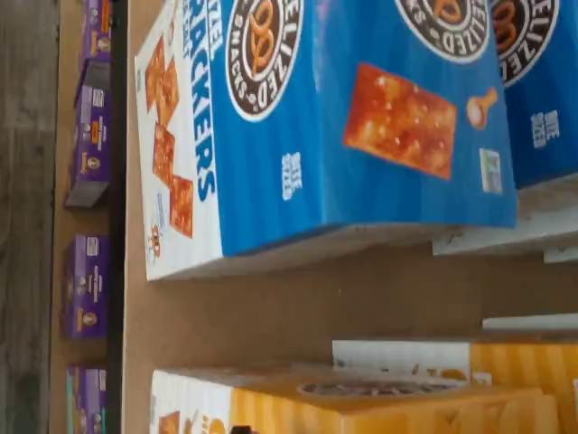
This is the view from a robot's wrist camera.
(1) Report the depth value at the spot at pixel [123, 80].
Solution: 364 mm
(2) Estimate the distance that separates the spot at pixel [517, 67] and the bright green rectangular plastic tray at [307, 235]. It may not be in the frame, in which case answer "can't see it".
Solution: can't see it
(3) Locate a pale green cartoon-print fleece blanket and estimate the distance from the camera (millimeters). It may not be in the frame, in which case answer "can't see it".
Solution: can't see it
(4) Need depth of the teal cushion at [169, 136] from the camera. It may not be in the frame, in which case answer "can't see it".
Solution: can't see it
